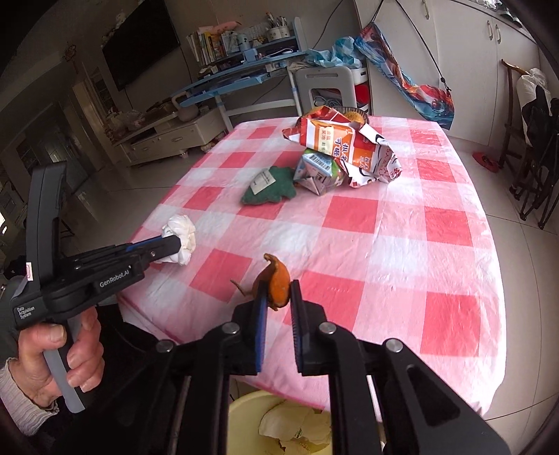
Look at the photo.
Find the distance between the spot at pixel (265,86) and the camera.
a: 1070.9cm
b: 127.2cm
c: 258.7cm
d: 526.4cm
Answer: b
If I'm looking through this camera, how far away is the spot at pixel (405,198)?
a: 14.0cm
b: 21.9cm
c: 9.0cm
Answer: b
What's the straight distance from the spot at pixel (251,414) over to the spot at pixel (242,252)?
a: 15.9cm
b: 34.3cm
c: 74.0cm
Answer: b
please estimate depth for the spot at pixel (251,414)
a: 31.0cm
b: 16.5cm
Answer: a
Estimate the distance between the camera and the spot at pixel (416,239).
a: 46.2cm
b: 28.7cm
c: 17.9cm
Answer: c
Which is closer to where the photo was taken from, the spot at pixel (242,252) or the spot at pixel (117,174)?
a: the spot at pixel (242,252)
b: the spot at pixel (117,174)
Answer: a
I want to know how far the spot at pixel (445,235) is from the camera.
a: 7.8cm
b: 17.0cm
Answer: b
